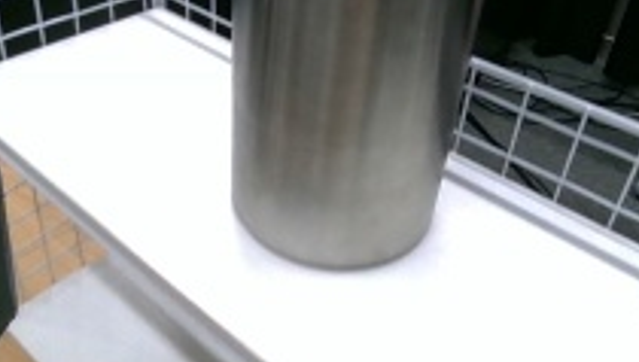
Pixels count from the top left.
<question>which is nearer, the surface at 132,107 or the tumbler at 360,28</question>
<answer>the tumbler at 360,28</answer>
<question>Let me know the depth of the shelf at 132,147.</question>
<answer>~30.5cm</answer>
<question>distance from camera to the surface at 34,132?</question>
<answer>~30.9cm</answer>
